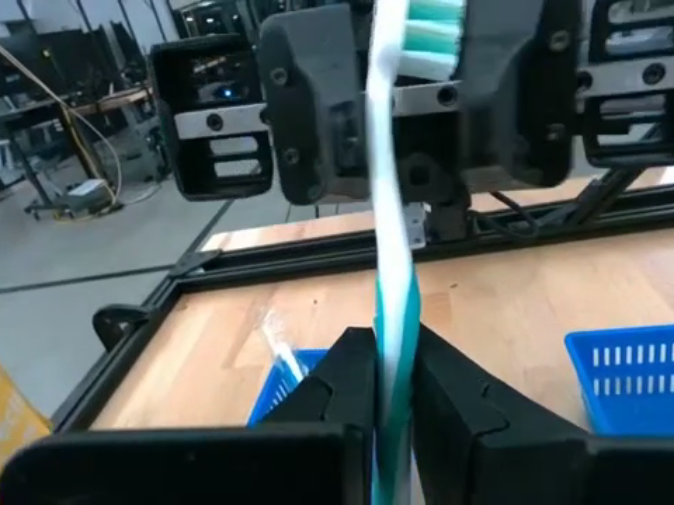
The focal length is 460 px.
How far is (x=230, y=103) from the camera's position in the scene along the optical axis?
0.168m

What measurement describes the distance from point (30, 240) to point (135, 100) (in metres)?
1.562

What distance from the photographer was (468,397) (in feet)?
0.221

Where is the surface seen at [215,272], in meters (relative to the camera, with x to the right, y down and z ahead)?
(-0.162, 0.027, 0.612)

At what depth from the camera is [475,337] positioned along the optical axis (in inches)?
16.27

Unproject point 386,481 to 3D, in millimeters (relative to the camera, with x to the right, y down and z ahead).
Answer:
(9, 41, 81)

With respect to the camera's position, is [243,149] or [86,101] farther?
[86,101]

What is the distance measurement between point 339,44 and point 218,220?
326.1 centimetres

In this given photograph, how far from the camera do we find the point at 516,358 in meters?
0.380

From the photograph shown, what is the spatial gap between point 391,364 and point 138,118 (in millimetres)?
4930

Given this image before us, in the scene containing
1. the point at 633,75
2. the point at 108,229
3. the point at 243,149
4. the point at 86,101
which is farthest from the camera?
the point at 86,101

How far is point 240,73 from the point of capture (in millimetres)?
165

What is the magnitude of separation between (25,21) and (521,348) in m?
5.165

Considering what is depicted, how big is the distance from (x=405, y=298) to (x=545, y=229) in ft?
1.596

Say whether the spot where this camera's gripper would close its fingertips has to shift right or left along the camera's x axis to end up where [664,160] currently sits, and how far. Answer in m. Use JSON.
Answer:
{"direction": "right", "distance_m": 0.100}

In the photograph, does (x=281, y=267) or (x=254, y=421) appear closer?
(x=254, y=421)

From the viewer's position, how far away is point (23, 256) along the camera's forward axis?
352.4cm

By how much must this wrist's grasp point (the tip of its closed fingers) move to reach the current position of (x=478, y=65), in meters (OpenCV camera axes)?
(0.025, -0.070, 0.010)

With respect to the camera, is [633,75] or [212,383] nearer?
[633,75]

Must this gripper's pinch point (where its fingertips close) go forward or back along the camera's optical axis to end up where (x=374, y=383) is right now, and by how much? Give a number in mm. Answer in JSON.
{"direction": "back", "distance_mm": 34}

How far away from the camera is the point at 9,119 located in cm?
391.2

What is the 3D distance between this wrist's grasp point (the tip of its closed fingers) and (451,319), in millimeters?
353

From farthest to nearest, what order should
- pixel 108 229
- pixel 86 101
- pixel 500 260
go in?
pixel 86 101 > pixel 108 229 > pixel 500 260

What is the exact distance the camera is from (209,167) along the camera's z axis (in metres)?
0.181

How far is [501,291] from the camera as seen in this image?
18.29 inches

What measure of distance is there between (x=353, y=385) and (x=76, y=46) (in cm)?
497.4

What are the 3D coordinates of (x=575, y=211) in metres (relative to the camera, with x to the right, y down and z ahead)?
(0.266, -0.046, 0.502)
